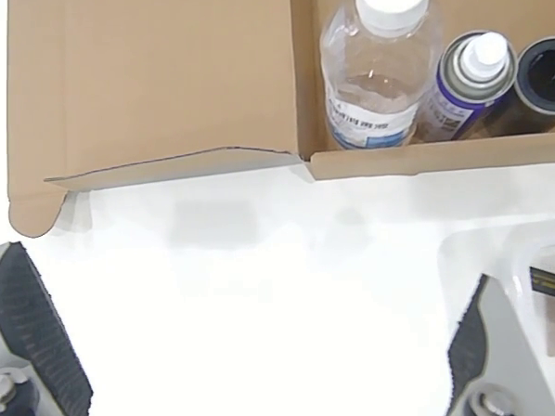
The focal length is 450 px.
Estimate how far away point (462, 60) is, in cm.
25.0
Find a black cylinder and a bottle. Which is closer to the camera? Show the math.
Black cylinder: at (553, 78), depth ~ 28.4 cm
Bottle: at (381, 46), depth ~ 20.5 cm
Comparison: 20.5 < 28.4
Answer: bottle
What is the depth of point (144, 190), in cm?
39.6
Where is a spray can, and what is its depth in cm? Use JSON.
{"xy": [472, 84], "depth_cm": 25.1}
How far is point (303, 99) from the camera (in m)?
0.322
